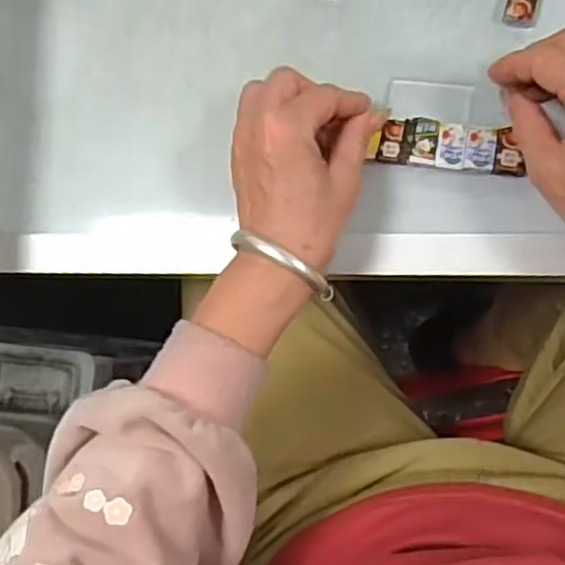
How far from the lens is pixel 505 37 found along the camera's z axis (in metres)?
0.404

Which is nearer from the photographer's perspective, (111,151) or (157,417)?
(157,417)

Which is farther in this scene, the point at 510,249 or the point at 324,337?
the point at 324,337

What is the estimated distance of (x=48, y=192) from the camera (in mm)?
448

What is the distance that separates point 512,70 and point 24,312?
32.19 inches

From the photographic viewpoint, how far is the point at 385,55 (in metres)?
0.419

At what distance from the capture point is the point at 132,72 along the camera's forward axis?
0.444 m

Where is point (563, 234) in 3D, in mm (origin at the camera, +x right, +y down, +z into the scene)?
(158, -27, 380)

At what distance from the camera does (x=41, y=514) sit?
0.304 meters

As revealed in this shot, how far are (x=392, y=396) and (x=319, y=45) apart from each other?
260 mm

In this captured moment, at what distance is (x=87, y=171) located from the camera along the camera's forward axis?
1.456 feet

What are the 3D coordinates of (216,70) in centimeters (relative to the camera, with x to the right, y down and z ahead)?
(-4.0, -13.0, 43.4)

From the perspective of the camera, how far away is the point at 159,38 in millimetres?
444

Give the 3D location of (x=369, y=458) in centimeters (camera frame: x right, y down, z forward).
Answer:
(6.0, 12.0, 46.6)

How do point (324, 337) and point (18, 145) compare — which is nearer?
point (18, 145)

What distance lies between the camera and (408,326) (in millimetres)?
1012

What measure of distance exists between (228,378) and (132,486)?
6.4 centimetres

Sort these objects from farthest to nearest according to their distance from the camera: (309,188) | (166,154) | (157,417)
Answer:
(166,154) → (309,188) → (157,417)

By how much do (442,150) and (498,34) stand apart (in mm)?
78

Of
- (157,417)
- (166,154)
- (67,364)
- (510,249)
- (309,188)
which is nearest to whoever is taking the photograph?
(157,417)

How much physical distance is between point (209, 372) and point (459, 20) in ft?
0.835

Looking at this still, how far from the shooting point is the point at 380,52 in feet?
1.378
